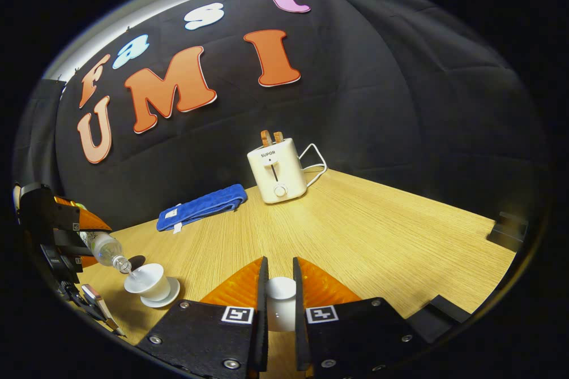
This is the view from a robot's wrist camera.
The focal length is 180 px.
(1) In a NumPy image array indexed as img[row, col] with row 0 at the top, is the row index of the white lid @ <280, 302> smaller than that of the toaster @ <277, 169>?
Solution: no
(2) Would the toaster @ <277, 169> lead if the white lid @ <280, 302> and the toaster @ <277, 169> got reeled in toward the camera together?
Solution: no
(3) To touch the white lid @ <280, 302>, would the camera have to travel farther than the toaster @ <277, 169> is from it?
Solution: no
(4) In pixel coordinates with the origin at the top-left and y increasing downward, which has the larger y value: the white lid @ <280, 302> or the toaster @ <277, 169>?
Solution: the white lid
